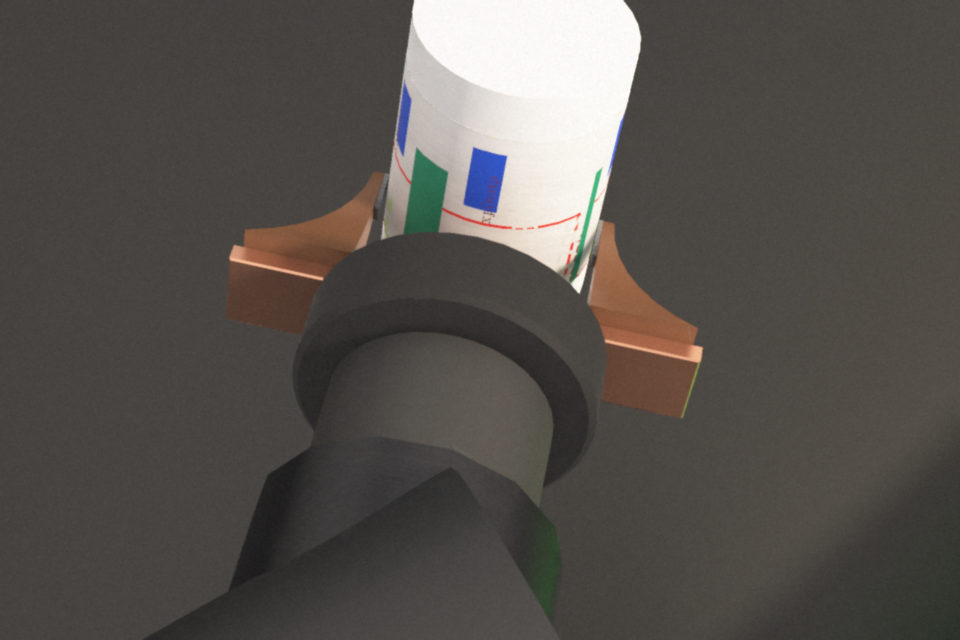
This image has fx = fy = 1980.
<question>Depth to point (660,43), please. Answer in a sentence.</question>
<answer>Measured from the camera, point (660,43) is 92.2 cm away.</answer>
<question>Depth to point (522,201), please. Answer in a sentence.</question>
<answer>Measured from the camera, point (522,201) is 54.4 cm away.</answer>
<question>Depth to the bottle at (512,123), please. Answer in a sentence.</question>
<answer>Measured from the camera, the bottle at (512,123) is 52.4 cm away.</answer>
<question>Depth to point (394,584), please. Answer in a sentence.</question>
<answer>Measured from the camera, point (394,584) is 41.2 cm away.</answer>
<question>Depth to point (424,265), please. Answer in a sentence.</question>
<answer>Measured from the camera, point (424,265) is 50.5 cm away.</answer>
